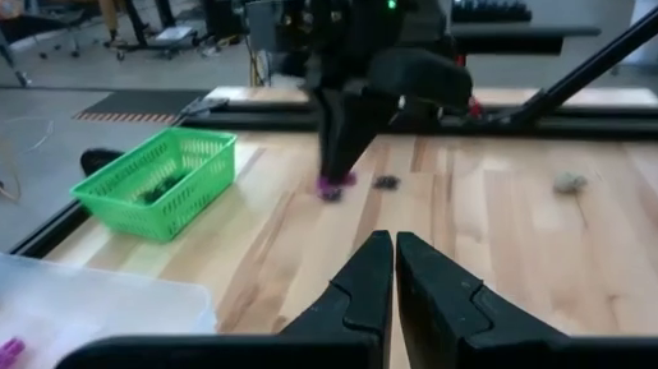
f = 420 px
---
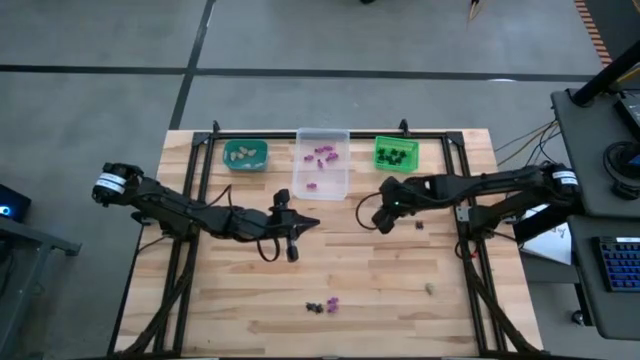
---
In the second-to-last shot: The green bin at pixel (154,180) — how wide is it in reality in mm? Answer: About 167 millimetres.
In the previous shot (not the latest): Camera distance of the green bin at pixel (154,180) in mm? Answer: The green bin at pixel (154,180) sits about 514 millimetres away.
